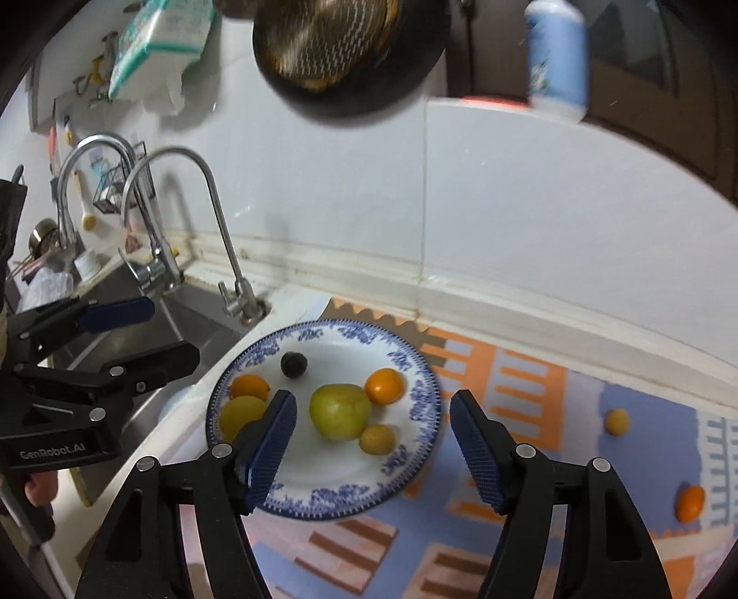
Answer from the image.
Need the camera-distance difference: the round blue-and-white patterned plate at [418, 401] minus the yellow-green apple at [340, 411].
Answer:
1.6 inches
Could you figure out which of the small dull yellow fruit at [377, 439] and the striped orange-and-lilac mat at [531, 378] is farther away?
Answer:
the striped orange-and-lilac mat
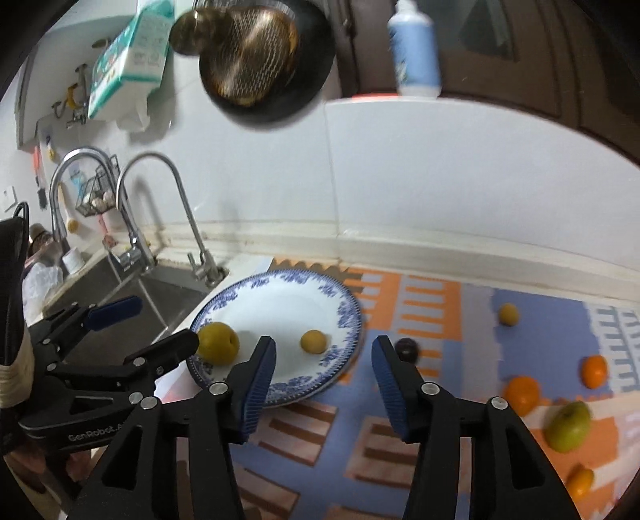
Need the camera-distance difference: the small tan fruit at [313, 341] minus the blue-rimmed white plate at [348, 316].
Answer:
-1.5 inches
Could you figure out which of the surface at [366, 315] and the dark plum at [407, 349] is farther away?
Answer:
the surface at [366, 315]
